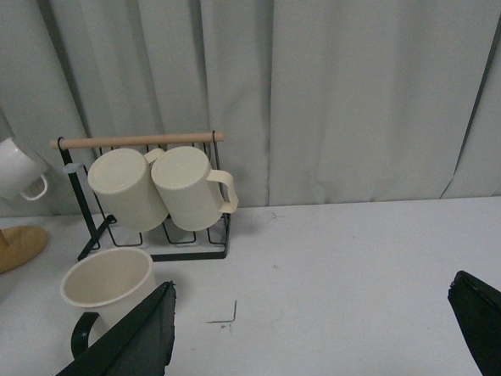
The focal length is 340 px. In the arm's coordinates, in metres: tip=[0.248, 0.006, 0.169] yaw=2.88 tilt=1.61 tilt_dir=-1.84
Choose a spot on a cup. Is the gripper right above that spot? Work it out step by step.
Cup: pixel (119, 176)
Going straight down, the gripper lands: below the picture
Gap right in the picture ≈ -0.200 m
Gap up in the picture ≈ 0.311 m
Picture right, in the arm's axes = (cos(yaw), sin(yaw)) = (cos(2.88), sin(2.88)) = (-0.966, 0.259)
Picture up, in the arm's axes = (-sin(yaw), cos(yaw)) = (-0.259, -0.966)
Move = gap right * picture right + gap up * picture up = -0.200 * (-0.966, 0.259) + 0.311 * (-0.259, -0.966) = (0.113, -0.352) m
Goal = tip + move = (0.248, 0.006) + (0.113, -0.352) = (0.361, -0.346) m
Distance to move = sqrt(0.113^2 + (-0.352)^2) = 0.370 m
Lined up (within 0.02 m)? 0.370 >= 0.02, so no
